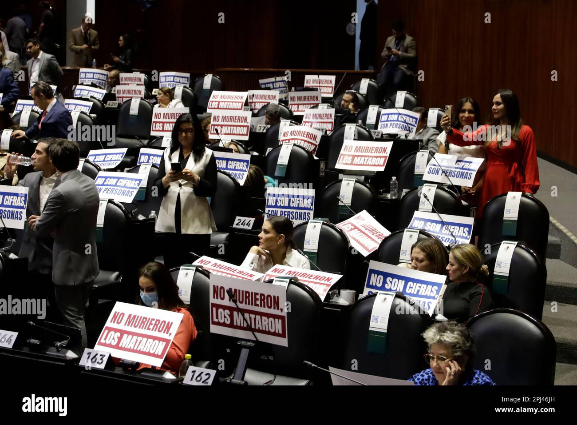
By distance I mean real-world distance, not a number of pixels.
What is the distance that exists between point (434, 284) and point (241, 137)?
13.1 ft

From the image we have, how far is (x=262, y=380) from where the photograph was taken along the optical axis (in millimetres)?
3463

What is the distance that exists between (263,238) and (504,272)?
1.34 meters

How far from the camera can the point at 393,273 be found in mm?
3715

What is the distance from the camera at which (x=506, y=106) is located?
508 centimetres

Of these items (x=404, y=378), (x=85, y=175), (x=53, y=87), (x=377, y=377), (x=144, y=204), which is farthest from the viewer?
(x=53, y=87)

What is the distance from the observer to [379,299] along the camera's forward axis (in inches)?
133

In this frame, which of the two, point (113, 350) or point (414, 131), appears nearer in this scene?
point (113, 350)

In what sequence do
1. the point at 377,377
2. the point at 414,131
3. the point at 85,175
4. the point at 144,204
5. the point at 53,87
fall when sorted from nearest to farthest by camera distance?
1. the point at 377,377
2. the point at 85,175
3. the point at 144,204
4. the point at 414,131
5. the point at 53,87

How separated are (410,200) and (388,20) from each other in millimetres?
7722

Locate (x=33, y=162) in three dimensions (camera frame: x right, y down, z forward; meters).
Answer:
(-1.69, -0.33, 4.82)

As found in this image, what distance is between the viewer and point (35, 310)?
429cm

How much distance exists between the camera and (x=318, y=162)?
6.45 meters

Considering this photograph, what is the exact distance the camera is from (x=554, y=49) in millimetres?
8078

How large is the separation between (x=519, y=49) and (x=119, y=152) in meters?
5.17

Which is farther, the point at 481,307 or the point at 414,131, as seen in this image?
the point at 414,131

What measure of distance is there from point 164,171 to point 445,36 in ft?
21.0

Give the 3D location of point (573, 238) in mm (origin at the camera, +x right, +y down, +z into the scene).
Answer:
(2158, 200, 5527)

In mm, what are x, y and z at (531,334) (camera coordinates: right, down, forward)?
(1028, 514, 3086)

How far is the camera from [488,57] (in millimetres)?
9406

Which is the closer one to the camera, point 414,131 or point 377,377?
point 377,377

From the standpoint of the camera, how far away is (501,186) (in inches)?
206

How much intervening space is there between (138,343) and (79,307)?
1.49 meters
